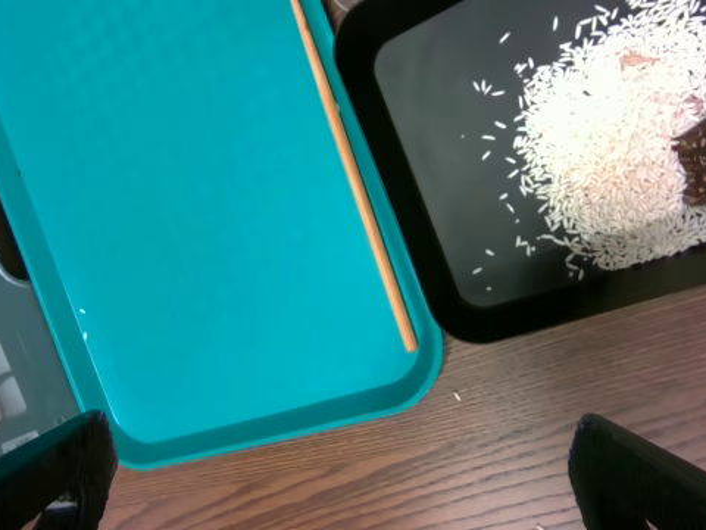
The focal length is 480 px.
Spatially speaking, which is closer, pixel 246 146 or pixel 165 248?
pixel 246 146

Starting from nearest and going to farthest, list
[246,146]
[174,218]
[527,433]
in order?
[527,433], [246,146], [174,218]

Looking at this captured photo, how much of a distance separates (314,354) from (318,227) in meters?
0.086

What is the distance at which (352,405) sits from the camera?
0.314 meters

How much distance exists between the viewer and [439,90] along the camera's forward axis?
271mm

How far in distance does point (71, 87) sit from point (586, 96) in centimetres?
35.4

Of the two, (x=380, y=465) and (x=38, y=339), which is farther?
(x=38, y=339)

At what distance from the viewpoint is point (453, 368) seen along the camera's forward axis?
0.969ft

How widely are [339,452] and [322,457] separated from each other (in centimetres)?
1.4

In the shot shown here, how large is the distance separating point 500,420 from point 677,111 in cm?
19.1

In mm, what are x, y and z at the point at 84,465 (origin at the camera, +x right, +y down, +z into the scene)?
(-48, 36, 84)

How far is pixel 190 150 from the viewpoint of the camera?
0.329 m

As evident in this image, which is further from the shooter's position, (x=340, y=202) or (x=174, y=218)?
(x=174, y=218)

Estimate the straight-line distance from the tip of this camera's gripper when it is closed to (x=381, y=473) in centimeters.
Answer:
25.2

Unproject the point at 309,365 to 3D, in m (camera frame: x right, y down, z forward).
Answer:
(-0.030, 0.069, 0.325)

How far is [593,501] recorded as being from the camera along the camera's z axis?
0.088 metres

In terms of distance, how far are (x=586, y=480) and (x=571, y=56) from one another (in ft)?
0.743

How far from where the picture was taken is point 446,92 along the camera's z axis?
270mm

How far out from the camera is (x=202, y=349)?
1.153 feet

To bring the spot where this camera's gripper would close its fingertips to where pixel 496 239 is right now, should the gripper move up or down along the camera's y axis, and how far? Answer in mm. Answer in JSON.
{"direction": "up", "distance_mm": 49}

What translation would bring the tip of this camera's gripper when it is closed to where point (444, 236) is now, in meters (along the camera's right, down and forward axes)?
(0.057, -0.051, 0.188)

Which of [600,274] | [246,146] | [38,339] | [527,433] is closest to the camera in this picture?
[600,274]

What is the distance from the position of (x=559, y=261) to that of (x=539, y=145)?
0.064 metres

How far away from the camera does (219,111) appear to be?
1.040 feet

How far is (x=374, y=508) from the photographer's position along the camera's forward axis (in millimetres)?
328

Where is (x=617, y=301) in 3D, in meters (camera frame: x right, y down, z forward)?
(0.136, 0.019, 0.249)

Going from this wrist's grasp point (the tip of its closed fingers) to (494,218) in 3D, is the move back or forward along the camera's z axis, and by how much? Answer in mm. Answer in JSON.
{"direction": "forward", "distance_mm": 178}
